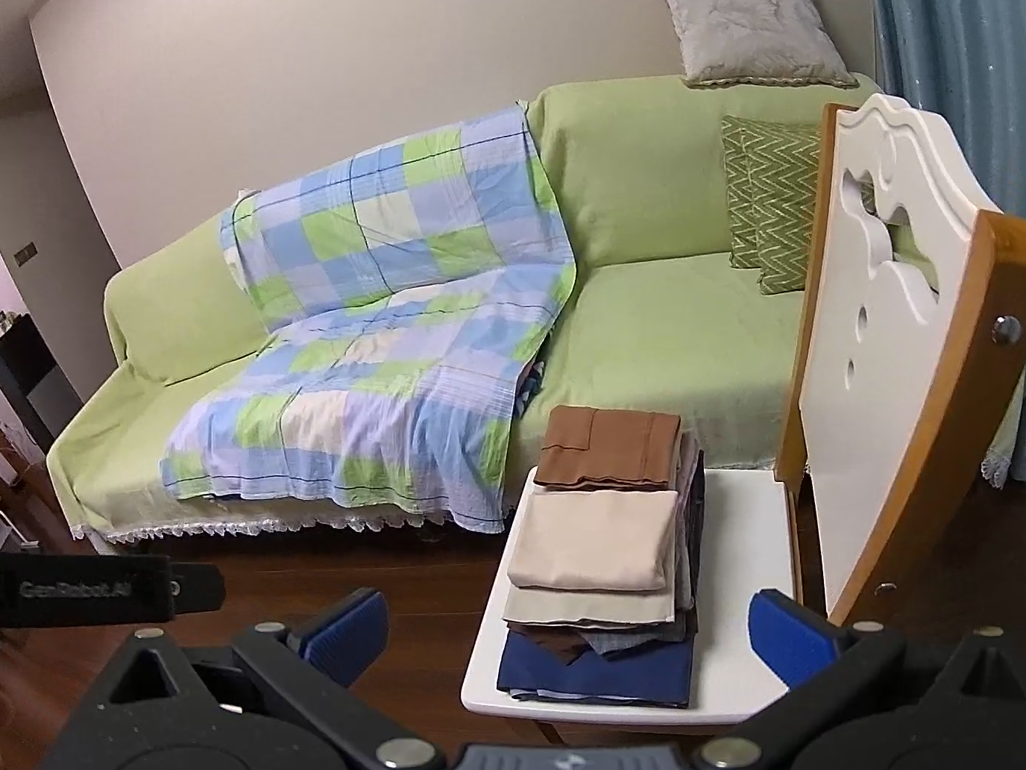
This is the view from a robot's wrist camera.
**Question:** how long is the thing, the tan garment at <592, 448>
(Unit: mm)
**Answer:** approximately 159 millimetres

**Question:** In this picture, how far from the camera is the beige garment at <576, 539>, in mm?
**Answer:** approximately 584 millimetres

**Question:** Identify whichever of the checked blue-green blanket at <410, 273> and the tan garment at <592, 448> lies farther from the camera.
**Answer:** the checked blue-green blanket

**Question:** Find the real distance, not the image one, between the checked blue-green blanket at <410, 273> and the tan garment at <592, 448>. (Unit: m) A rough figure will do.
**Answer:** approximately 1.06 metres

